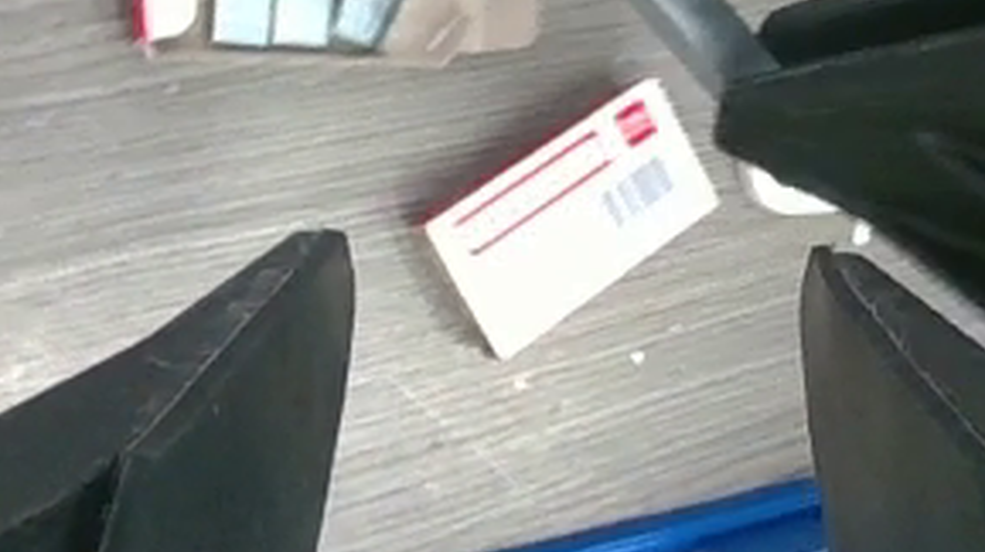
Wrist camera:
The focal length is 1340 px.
Input: What's the overall length of the red-and-white box? Answer in meters.
Output: 0.068 m.
Input: How much jaw opening does the red-and-white box require? Answer in meters.
Output: 0.037 m.
Input: Find the distance between the red-and-white box and the camera. Answer in meters.
Output: 0.314 m.
